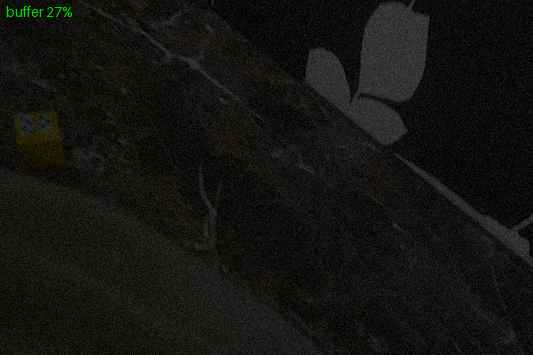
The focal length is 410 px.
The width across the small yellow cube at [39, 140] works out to three centimetres.
